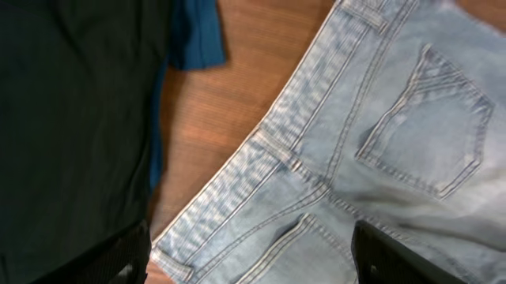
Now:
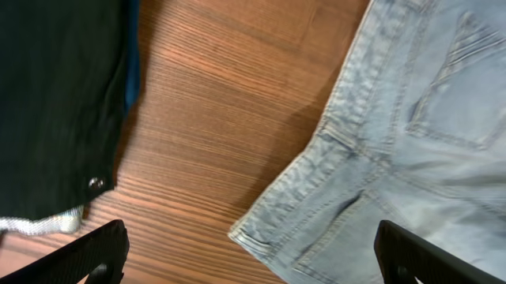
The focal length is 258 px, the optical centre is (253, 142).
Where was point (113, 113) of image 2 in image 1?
[138, 198]
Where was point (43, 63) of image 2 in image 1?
[75, 157]
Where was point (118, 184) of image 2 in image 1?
hidden
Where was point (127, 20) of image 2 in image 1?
[150, 112]
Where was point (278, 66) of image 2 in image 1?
hidden
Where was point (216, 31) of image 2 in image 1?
[233, 108]
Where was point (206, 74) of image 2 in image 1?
[225, 149]
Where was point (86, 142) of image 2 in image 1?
[113, 229]
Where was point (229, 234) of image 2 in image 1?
out of view
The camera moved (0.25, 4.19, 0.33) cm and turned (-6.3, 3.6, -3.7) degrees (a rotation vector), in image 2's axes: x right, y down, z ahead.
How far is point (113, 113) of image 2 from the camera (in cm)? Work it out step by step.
Match in image 1: (138, 198)
Lens distortion: small
Without the rotation = (138, 198) rotated by (6.3, -3.6, 3.7) degrees = (118, 162)
Disparity in y = 162 - 113 = 49 px
Pixels from centre = 162 - 142 = 20 px
Depth = (focal length × move down - pixels from centre × move ahead) / disparity = (258 × 4.19 - 20 × 0.33) / 49 = (1081.02 - 6.6) / 49 = 1074.42 / 49 = 21.9 cm
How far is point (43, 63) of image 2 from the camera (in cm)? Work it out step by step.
Match in image 1: (75, 157)
Lens distortion: small
Without the rotation = (75, 157) rotated by (6.3, -3.6, 3.7) degrees = (50, 116)
Disparity in y = 116 - 63 = 53 px
Pixels from centre = 116 - 142 = -26 px
Depth = (focal length × move down - pixels from centre × move ahead) / disparity = (258 × 4.19 - (-26) × 0.33) / 53 = (1081.02 - (-8.58)) / 53 = 1089.6 / 53 = 20.6 cm
